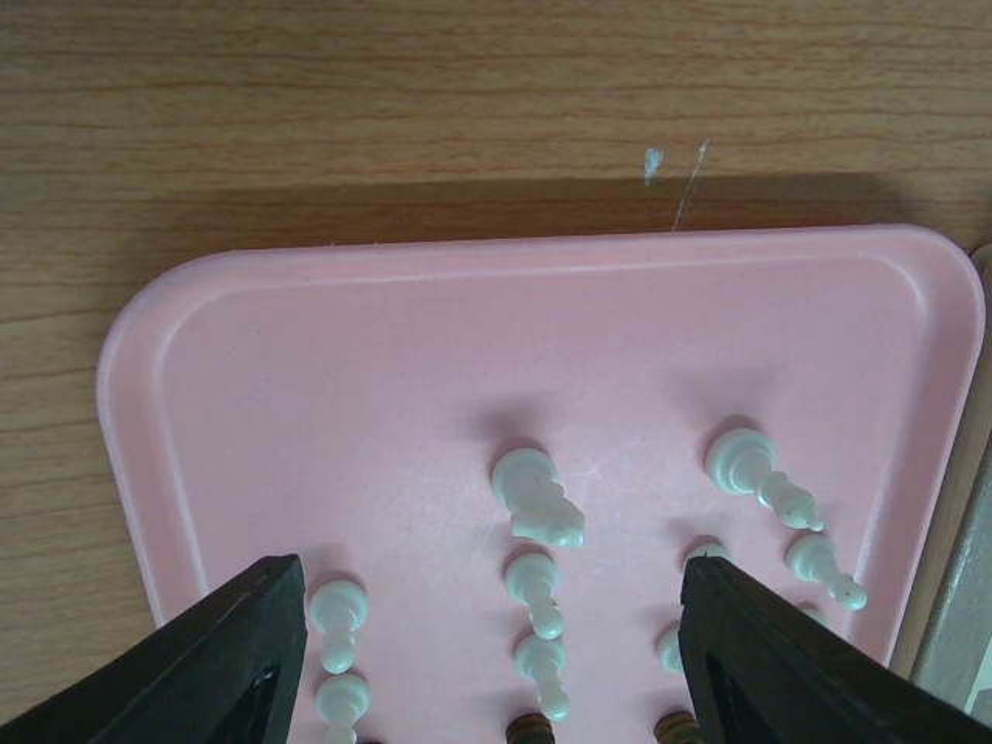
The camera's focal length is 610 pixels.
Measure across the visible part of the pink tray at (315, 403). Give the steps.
True size ≈ 21.9 cm
Opposite edges: (124, 507), (940, 476)
Size in the image = √((940 − 124)² + (507 − 476)²) = 817 px
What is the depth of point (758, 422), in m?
0.173
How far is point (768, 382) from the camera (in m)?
0.169
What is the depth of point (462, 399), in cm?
15.4
